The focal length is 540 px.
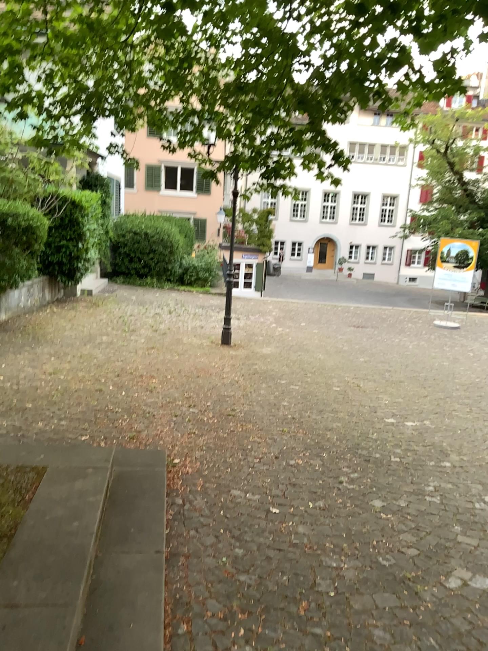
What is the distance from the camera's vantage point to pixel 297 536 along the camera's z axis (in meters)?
3.08

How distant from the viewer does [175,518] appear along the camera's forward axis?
10.5 ft

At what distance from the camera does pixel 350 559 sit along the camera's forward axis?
2.88m

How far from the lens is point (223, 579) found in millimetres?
2627

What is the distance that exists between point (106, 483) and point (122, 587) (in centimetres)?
77

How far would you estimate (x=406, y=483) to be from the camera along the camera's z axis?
393 centimetres

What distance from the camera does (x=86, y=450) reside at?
340 cm

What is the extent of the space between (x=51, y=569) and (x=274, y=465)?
7.08 feet

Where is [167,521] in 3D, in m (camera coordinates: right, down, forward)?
(-0.45, 1.15, 3.16)

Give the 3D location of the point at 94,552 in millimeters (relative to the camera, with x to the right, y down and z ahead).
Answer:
(-681, 1029, 2443)

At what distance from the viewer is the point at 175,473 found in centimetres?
381

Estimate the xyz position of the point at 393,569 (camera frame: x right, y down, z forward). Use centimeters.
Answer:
(77, 128, 281)

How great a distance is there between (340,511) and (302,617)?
3.59ft

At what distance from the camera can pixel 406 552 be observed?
299 centimetres

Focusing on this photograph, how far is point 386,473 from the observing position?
4090 mm
